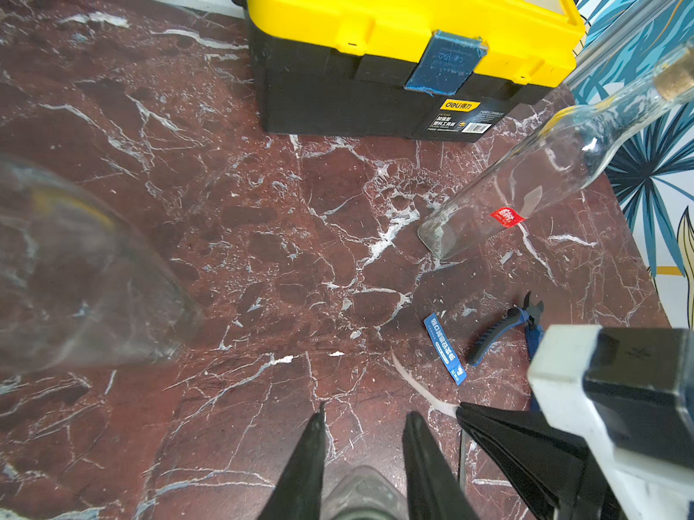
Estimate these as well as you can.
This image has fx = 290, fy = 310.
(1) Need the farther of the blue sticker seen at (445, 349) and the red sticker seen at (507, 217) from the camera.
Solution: The blue sticker, it's more distant.
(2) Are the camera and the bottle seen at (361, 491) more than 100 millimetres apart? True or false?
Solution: true
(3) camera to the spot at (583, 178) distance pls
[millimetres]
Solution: 211 millimetres, roughly.
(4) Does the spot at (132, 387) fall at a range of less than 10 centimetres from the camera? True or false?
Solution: false
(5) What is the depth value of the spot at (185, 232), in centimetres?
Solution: The camera is 29.0 centimetres from the spot at (185, 232).
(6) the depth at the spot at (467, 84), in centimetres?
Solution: I'd say 30.8 centimetres.
